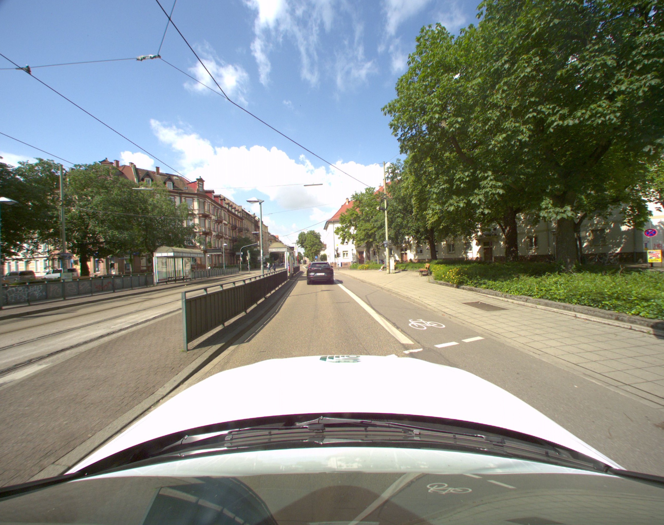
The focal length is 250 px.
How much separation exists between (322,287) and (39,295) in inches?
487

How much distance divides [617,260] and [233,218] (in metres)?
75.0

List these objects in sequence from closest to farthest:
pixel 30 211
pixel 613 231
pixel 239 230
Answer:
pixel 30 211, pixel 613 231, pixel 239 230

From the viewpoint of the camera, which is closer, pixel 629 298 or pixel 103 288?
pixel 629 298

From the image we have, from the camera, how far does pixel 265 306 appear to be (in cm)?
804

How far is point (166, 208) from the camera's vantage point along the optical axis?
29495 mm

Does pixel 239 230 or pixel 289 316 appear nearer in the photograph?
pixel 289 316

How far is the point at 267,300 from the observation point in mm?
9252

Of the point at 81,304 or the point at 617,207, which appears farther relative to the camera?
the point at 617,207

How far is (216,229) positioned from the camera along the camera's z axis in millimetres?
58626

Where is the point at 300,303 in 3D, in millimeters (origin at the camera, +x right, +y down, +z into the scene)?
(-1318, 1544, 9056)

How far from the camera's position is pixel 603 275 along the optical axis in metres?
7.62

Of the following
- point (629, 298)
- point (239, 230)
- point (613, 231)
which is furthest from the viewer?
point (239, 230)

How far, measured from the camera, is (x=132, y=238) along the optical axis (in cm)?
2663

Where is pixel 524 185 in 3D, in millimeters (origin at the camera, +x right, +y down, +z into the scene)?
(5823, -2301, 7713)

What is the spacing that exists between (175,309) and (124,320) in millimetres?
1567

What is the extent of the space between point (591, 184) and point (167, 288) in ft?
70.1

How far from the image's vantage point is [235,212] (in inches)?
2964

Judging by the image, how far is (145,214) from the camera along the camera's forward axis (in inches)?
1200

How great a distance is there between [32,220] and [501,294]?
29.1 metres

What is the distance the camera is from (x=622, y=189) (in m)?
15.2

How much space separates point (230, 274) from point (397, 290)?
1189 inches

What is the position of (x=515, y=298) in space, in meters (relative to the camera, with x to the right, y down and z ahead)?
(5.52, 1.15, 7.66)
